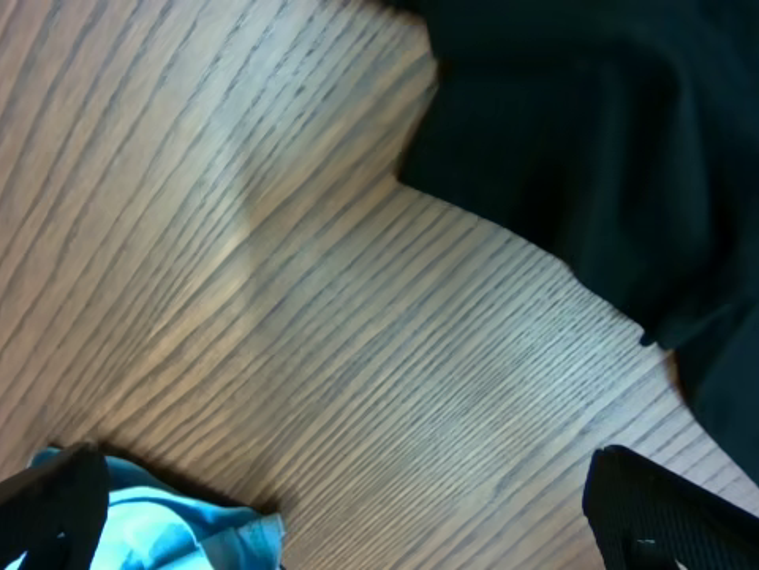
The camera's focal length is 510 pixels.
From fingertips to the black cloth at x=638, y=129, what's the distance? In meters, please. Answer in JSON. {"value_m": 0.144}
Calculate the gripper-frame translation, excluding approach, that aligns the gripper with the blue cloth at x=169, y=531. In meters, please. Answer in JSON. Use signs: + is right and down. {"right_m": -0.083, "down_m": 0.134}
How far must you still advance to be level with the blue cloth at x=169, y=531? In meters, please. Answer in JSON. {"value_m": 0.097}
